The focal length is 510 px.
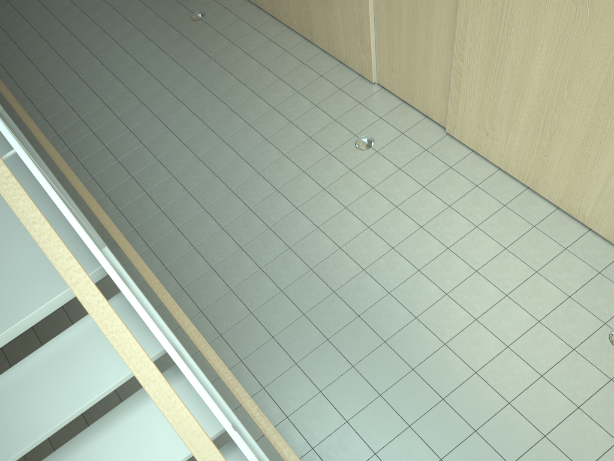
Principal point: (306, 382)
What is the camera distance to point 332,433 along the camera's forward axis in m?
3.76

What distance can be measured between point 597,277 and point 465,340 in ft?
3.74

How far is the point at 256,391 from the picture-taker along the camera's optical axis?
13.1 ft

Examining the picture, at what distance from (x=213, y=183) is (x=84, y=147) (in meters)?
1.73

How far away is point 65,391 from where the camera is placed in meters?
2.58

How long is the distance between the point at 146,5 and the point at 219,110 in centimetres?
251

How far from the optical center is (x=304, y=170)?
491 cm

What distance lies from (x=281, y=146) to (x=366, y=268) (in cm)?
176

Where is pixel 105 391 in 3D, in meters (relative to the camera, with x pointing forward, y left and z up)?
(2.54, 1.01, -0.04)

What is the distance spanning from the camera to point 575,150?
3759 millimetres

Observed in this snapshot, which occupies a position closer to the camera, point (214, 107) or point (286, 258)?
point (286, 258)

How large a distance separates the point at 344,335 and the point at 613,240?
2229 millimetres

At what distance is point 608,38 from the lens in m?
3.08

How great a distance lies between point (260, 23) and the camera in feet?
19.8

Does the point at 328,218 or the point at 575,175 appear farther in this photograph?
the point at 328,218

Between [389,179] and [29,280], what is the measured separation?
128 inches

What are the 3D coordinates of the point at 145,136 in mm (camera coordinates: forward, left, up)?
(5508, 1747, 2664)

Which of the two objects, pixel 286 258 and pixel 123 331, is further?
pixel 286 258

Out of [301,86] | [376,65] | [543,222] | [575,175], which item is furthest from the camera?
[301,86]

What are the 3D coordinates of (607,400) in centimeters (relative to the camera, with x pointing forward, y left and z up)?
(353, -208, -12)

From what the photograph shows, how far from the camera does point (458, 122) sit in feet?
15.0

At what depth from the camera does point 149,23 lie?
641 cm

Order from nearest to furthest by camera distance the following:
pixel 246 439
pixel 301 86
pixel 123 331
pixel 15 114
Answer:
1. pixel 123 331
2. pixel 246 439
3. pixel 301 86
4. pixel 15 114
